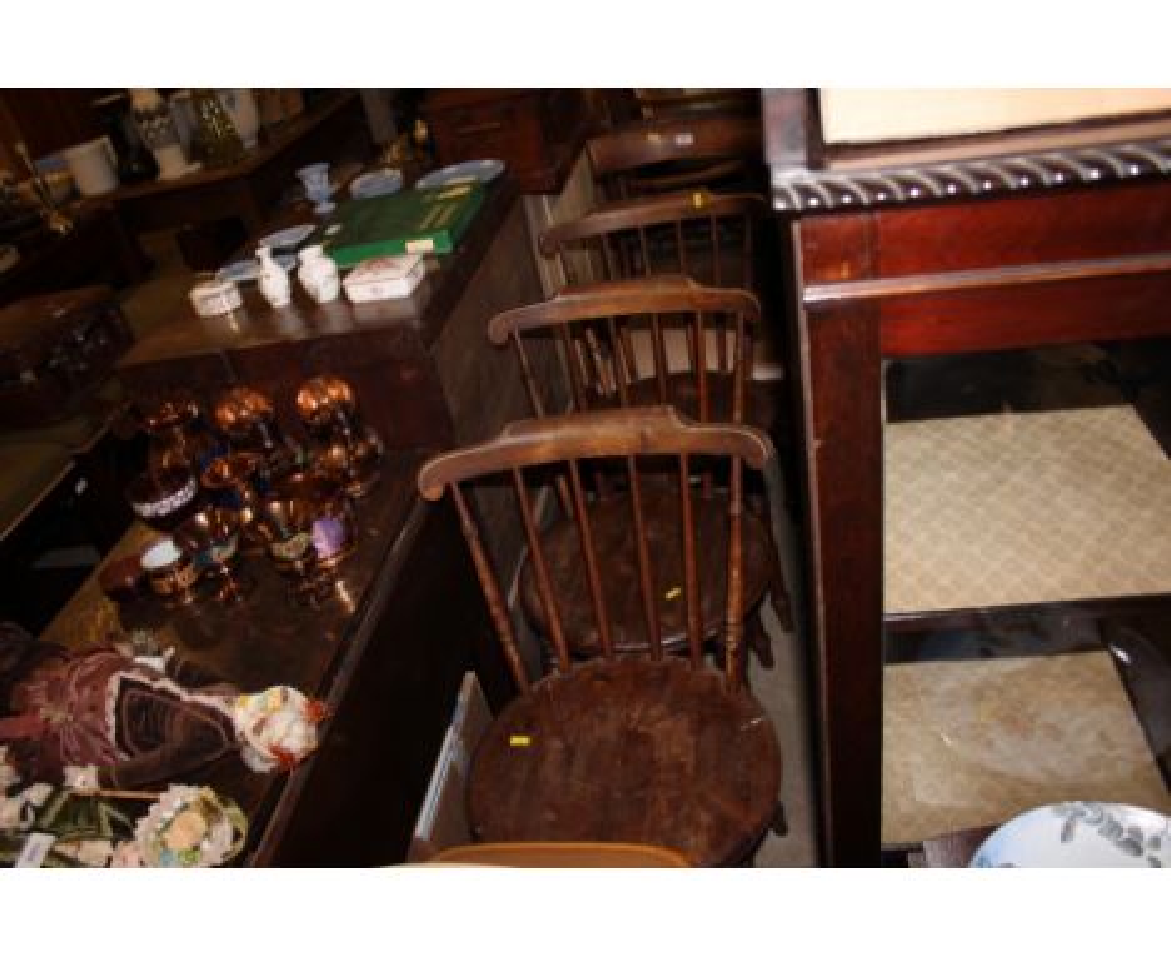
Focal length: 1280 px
Determine the length of the decorative plate near (461, 173). Measure in metres.
approximately 0.20 m
between the table leg near (844, 569) and the green box near (401, 223) which is further from camera
the green box
Can you estimate how far the table leg near (844, 569) is from the decorative plate near (461, 173) in metres?
approximately 1.60 m
